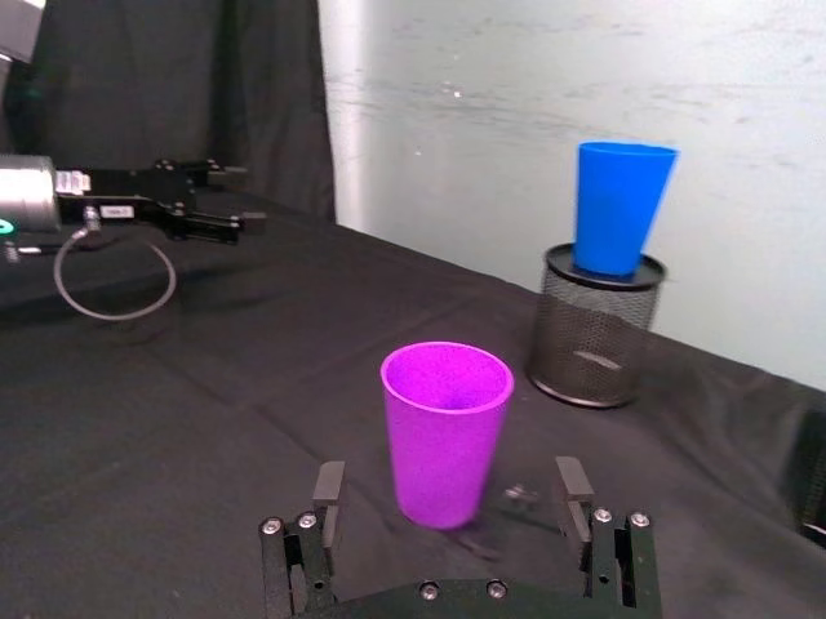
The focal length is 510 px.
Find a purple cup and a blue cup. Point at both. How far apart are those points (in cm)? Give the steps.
Purple cup: at (448, 390), depth: about 28.1 cm
Blue cup: at (624, 177), depth: about 31.4 cm
Offset in the image plane: about 16.9 cm
Depth offset = 31.4 - 28.1 = 3.3 cm
Distance = sqrt(offset in the image plane^2 + depth offset^2) = sqrt(16.9^2 + 3.3^2) = 17.2 cm
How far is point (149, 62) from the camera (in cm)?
78.0
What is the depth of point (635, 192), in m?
0.317
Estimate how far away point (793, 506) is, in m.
0.284
